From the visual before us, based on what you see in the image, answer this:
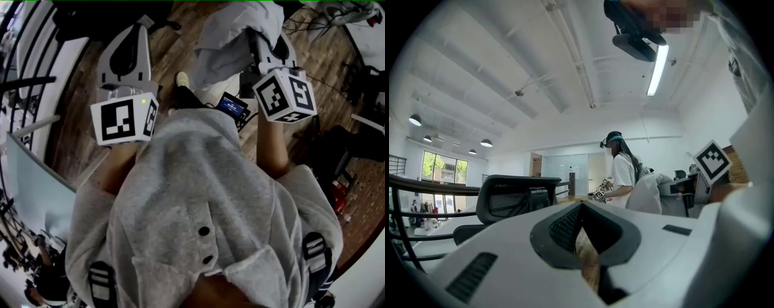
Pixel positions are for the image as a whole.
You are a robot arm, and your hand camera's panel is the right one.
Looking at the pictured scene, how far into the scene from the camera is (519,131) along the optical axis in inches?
158.35

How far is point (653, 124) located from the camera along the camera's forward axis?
2.223 meters

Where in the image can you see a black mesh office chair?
(519, 195)

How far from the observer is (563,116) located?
3.275 m

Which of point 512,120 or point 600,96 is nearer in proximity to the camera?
point 600,96

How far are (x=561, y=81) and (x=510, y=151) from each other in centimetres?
413.0

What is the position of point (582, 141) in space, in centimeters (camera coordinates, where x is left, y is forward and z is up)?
(-6.4, 287.5, 44.0)

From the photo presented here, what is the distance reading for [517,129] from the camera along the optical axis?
4107 millimetres

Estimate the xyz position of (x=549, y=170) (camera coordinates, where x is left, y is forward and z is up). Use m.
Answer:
(1.905, 5.358, -0.931)

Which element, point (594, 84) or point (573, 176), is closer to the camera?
point (594, 84)

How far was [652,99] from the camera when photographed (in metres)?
2.147

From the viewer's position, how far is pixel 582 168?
4.802 metres

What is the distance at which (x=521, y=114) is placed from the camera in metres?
3.393

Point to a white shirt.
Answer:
(622,174)

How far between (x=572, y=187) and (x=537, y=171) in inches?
144.36

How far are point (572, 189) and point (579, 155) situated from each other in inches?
99.18

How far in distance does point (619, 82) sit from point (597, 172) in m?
3.906

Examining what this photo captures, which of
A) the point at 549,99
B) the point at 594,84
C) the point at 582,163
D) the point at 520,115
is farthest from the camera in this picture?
the point at 582,163

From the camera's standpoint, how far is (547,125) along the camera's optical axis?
3478mm
